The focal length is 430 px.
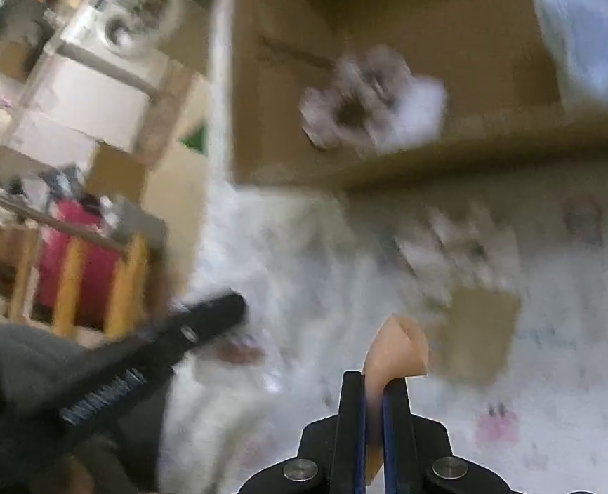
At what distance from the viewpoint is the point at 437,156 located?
0.176 metres

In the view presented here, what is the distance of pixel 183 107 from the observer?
221.3cm

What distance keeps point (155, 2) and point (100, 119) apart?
6.407 feet

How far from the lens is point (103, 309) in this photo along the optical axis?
5.467 ft

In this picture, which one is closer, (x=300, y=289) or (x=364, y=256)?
(x=364, y=256)

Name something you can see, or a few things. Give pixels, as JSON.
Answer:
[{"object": "shared cardboard box", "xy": [552, 140]}]

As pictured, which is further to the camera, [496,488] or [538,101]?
[538,101]

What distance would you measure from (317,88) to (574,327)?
0.219m

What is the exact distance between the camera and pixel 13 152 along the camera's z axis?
2.001 m

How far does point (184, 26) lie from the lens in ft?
2.667

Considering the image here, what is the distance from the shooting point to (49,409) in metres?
0.110

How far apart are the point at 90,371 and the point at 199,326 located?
0.071 m

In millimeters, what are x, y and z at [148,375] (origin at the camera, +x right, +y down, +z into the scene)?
(-56, 44, 141)

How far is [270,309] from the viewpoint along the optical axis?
0.314 metres

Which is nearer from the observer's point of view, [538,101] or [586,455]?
[586,455]

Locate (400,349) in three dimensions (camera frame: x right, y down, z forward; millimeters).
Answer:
(25, 27, 110)

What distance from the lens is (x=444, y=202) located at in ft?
0.747

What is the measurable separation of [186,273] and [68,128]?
147.6 centimetres
